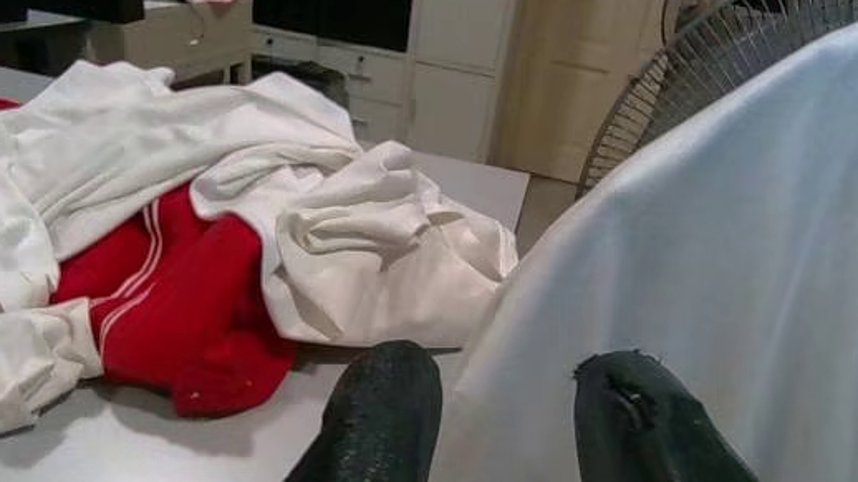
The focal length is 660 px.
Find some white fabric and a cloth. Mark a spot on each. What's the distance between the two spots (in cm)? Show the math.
White fabric: pixel (373, 259), depth ≈ 35.2 cm
Cloth: pixel (183, 325), depth ≈ 30.2 cm
Gap in the image plane ≈ 8.9 cm
Depth gap = 35.2 - 30.2 = 5.0 cm
Distance = √(gap in the image plane² + depth gap²) = √(8.9² + 5.0²) = 10.2 cm
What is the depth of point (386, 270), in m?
0.36
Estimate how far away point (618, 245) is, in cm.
12.9
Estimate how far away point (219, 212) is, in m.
0.35
